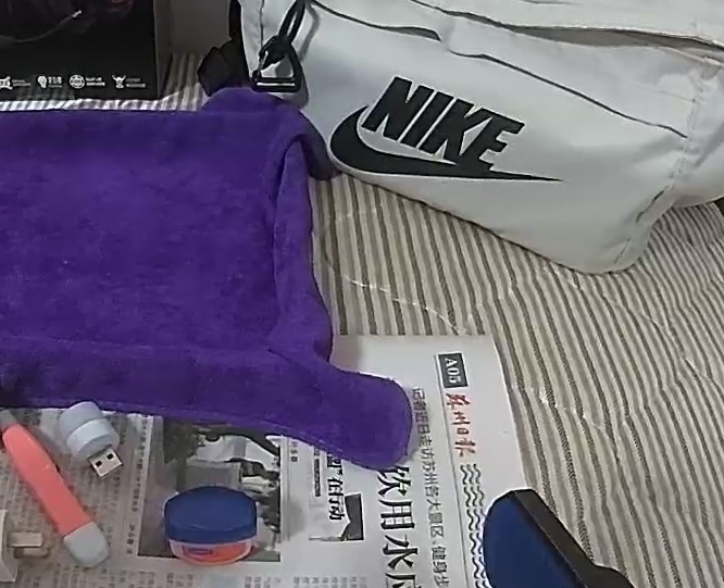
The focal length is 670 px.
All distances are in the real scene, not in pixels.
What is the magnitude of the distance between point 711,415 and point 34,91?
0.541 m

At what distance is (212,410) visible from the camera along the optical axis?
299 millimetres

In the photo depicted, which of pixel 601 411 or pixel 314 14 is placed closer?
pixel 601 411

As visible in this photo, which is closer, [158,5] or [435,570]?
[435,570]

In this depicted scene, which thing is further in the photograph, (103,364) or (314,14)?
(314,14)

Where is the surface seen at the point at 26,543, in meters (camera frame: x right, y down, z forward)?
(-0.129, 0.101, 0.229)

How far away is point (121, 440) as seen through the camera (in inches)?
11.42

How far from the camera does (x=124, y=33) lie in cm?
45.5

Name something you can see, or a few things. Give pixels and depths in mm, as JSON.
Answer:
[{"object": "purple towel", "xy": [35, 254], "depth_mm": 356}]

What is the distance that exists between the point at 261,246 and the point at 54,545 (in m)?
0.207

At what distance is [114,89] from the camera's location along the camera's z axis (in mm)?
487

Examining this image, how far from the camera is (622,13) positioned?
0.347 metres

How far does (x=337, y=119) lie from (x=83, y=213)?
0.562 ft

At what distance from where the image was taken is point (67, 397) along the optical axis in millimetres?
291

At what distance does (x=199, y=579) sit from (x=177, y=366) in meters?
0.094

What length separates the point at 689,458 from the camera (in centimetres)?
33.7

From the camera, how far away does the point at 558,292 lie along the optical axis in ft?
1.348

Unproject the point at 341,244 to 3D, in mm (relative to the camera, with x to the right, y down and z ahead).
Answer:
(-12, -31, 411)
